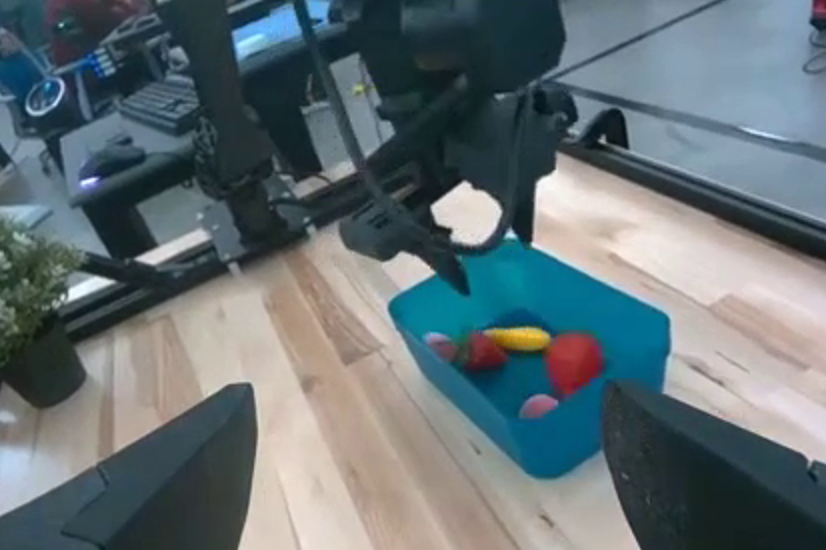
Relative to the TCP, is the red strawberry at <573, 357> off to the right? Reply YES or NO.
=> YES.
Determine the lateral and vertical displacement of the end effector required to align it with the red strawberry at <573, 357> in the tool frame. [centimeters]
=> 13.3 right and 14.5 down
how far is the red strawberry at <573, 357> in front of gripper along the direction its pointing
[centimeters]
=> 31.6
